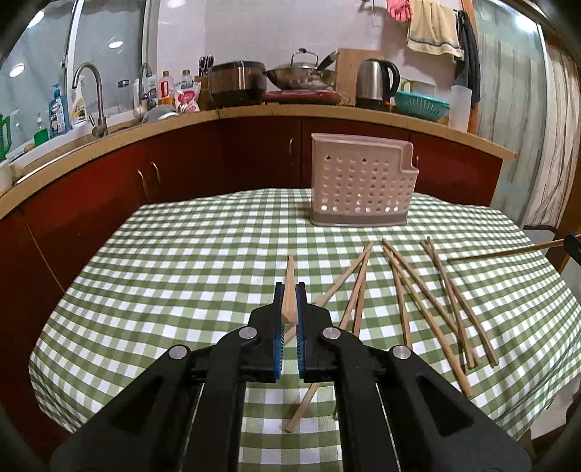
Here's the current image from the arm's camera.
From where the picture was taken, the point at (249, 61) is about 0.79 m away.
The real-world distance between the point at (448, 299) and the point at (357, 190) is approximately 0.22 m.
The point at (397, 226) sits 0.38 m from the camera.
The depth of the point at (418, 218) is 0.41 m.
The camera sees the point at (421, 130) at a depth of 0.55 m.
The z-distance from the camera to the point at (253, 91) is 0.88 m.
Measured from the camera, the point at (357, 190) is 0.34 m away.
